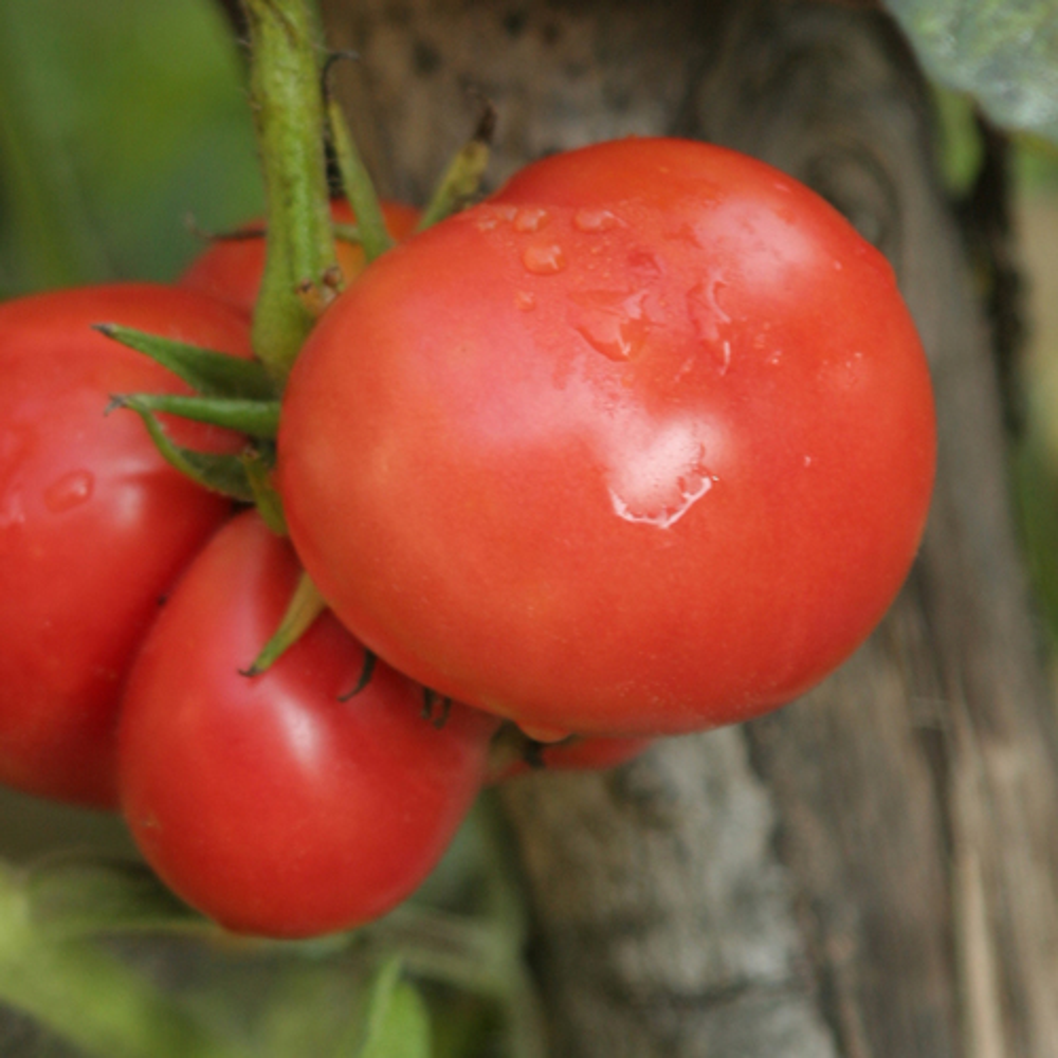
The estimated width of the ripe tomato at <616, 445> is 68 mm.
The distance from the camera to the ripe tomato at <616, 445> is 184 mm.
